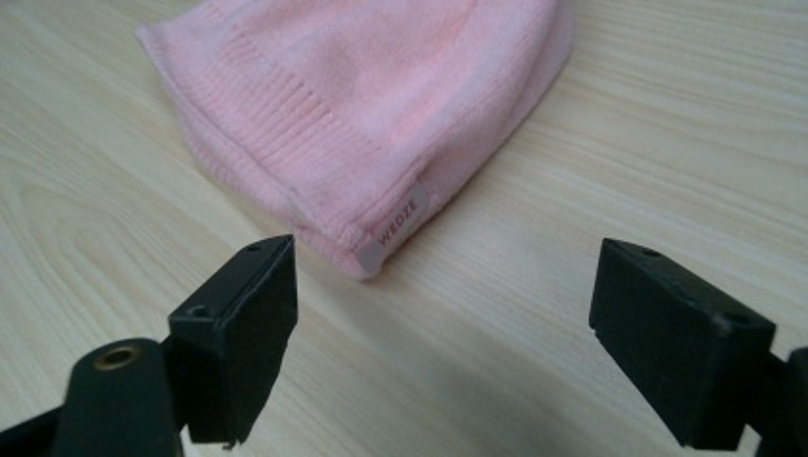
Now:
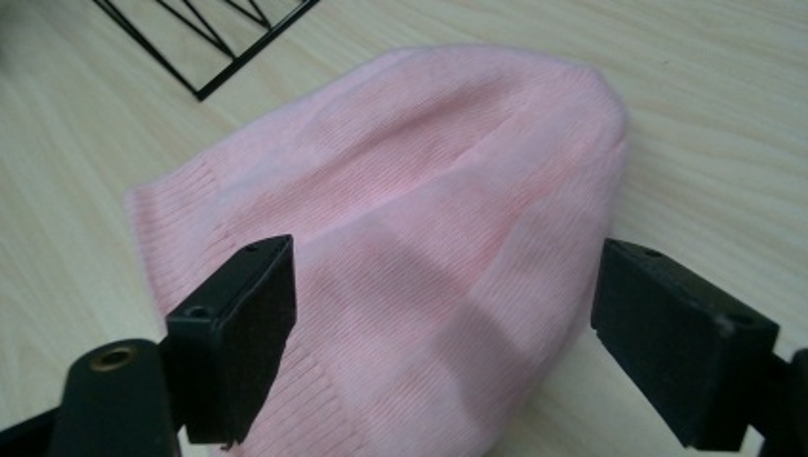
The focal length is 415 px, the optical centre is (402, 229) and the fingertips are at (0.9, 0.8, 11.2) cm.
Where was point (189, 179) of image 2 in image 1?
[198, 18]
